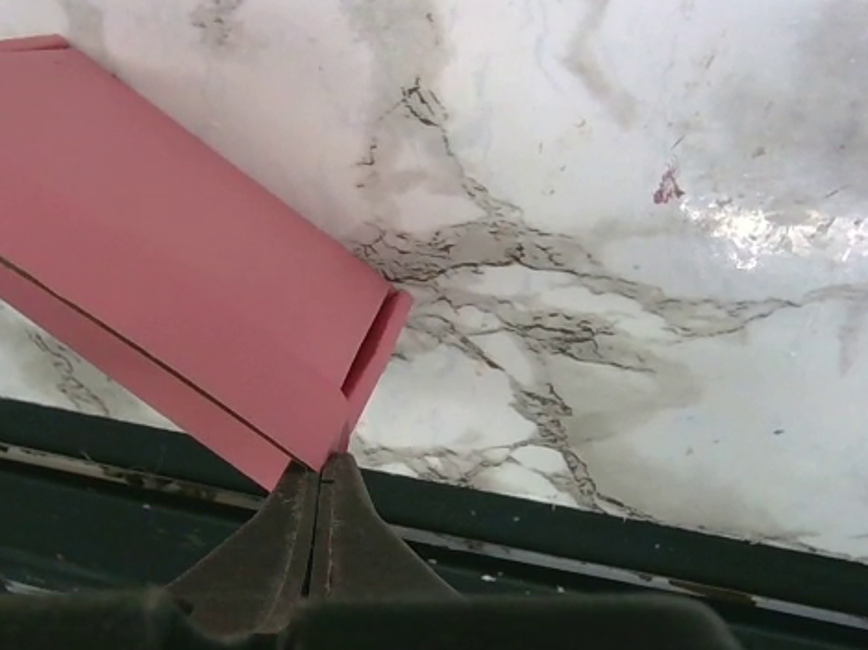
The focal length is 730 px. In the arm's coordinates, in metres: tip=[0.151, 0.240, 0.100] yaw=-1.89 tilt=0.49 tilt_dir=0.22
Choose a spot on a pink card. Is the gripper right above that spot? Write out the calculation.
Pink card: pixel (6, 150)
Going straight down, the gripper lands at: (409, 318)
Gap right in the picture ≈ -0.070 m
Gap up in the picture ≈ 0.060 m
Picture right, in the arm's axes = (cos(yaw), sin(yaw)) = (cos(-1.89), sin(-1.89)) = (-0.314, -0.949)
Picture up, in the arm's axes = (-sin(yaw), cos(yaw)) = (0.949, -0.314)
Move = gap right * picture right + gap up * picture up = -0.070 * (-0.314, -0.949) + 0.060 * (0.949, -0.314) = (0.079, 0.048) m
New position = tip + move = (0.151, 0.240) + (0.079, 0.048) = (0.230, 0.288) m
Distance to move = sqrt(0.079^2 + 0.048^2) = 0.092 m
Lined up (within 0.02 m)? 0.092 >= 0.02, so no
